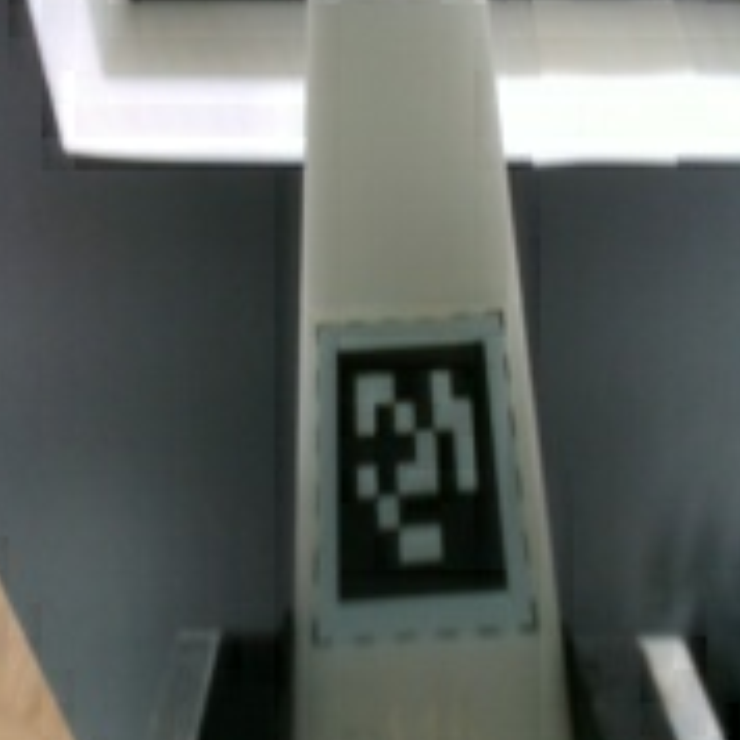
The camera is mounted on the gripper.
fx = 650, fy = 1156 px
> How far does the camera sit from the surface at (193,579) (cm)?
Depth: 41.0 centimetres.
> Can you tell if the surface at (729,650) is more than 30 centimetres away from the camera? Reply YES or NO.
YES
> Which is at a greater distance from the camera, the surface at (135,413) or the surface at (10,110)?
The farther one is the surface at (135,413).
